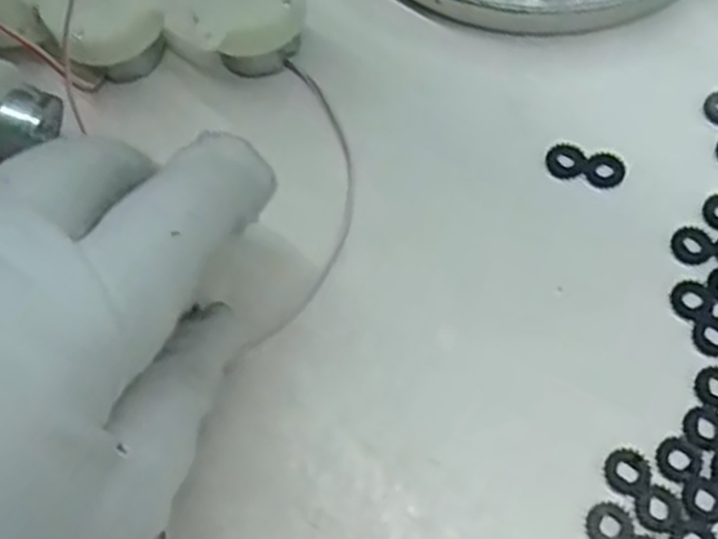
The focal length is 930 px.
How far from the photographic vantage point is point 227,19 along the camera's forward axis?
24.8cm

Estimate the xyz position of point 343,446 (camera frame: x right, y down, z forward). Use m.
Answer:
(-0.004, 0.042, 0.218)

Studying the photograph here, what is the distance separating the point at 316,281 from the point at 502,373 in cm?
5.2

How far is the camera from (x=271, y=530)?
21.1 cm

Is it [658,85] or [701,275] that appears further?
[658,85]

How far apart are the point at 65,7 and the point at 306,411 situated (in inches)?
5.02

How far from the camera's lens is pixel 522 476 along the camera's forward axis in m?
0.214

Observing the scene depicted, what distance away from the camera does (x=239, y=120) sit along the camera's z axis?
0.263 metres

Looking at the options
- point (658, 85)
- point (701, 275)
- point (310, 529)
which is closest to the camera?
point (310, 529)

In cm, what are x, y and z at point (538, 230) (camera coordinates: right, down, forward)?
(4.7, -1.0, 24.3)

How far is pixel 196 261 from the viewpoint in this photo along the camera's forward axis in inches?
7.12

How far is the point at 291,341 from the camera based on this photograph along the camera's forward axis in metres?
0.229

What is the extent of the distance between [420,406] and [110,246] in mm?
89

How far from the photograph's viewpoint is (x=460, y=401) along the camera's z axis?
0.223 metres

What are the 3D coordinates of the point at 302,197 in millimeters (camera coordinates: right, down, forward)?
(-15, -19, 247)

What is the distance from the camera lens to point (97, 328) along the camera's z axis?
15.7 centimetres

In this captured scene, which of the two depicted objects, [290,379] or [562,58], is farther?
[562,58]

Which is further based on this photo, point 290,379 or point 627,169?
point 627,169

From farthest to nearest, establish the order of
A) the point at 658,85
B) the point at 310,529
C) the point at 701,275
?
the point at 658,85 → the point at 701,275 → the point at 310,529

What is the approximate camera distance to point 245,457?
215 millimetres

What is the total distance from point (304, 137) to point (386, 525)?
0.354ft

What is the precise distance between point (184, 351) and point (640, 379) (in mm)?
108

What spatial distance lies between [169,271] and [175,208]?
1.6 cm
